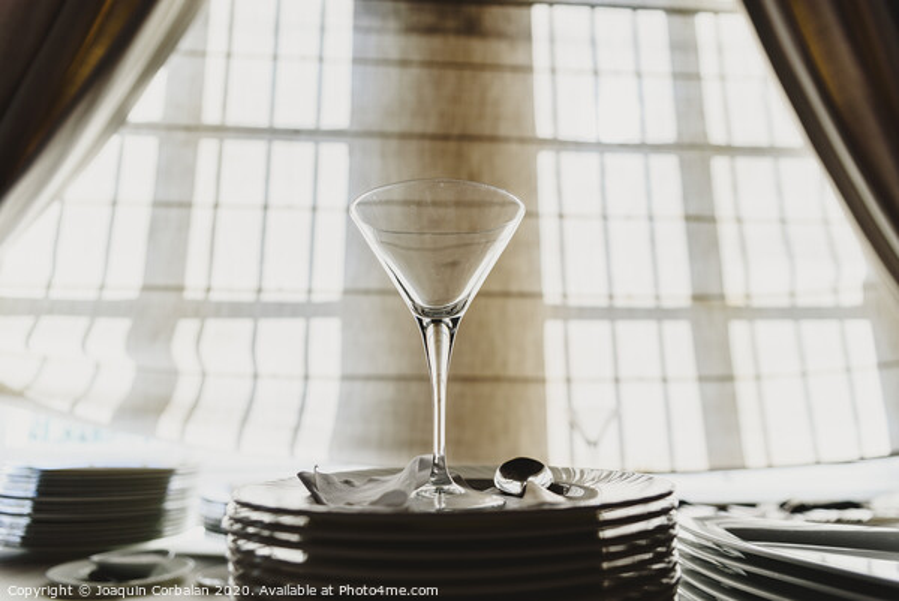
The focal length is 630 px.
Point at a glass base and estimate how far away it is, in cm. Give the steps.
Location: (453, 499)
Opposite edges: (411, 498), (504, 501)
Apparent size = sqrt((504 - 411)^2 + (501 - 498)^2) = 93 px
True size: about 4.7 cm
Distance = focal length * true size / apparent size = 630 * 4.7 / 93 = 31.8 cm
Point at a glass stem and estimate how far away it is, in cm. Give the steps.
Location: (438, 376)
Opposite edges: (438, 319), (441, 490)
Apparent size = sqrt((441 - 438)^2 + (490 - 319)^2) = 171 px
True size: about 10.5 cm
Distance = focal length * true size / apparent size = 630 * 10.5 / 171 = 38.7 cm
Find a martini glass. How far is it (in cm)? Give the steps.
Location: (439, 285)
Opposite edges: (433, 180), (448, 507)
Apparent size = sqrt((448 - 433)^2 + (507 - 180)^2) = 327 px
True size: about 19.4 cm
Distance = focal length * true size / apparent size = 630 * 19.4 / 327 = 37.4 cm
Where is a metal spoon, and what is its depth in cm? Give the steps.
Location: (522, 475)
Opposite edges: (493, 478), (552, 472)
Apparent size = sqrt((552 - 493)^2 + (478 - 472)^2) = 59 px
True size: about 3.6 cm
Distance = focal length * true size / apparent size = 630 * 3.6 / 59 = 38.4 cm
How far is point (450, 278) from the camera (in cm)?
37.1
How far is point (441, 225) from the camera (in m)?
0.365
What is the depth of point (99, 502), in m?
0.525
